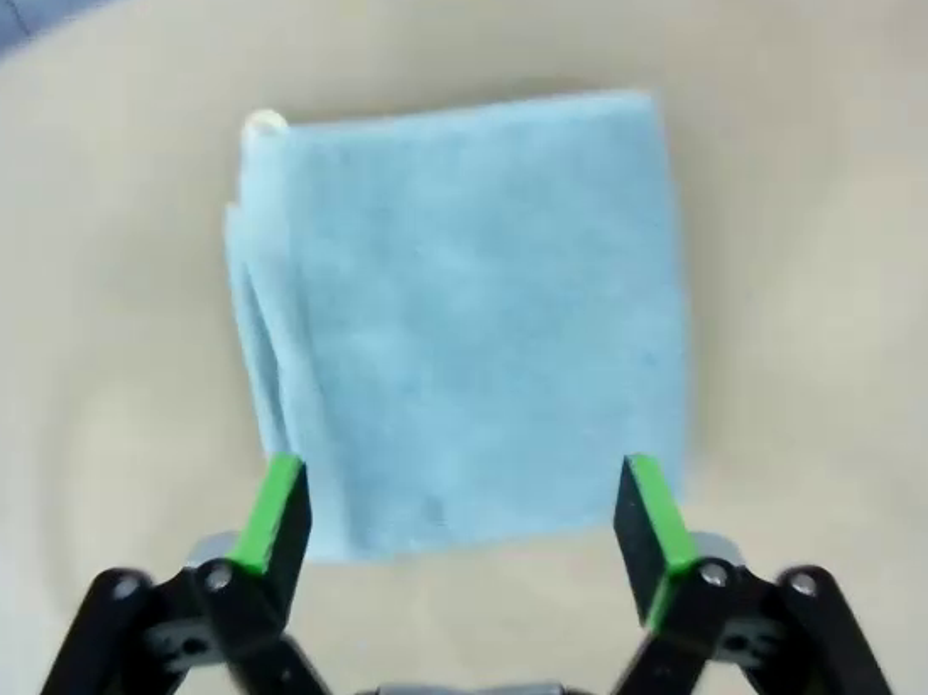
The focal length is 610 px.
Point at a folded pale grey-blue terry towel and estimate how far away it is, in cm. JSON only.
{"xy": [465, 315], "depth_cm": 25.4}
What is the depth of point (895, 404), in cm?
25.4
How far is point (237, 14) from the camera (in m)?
0.235
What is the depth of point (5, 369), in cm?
27.7
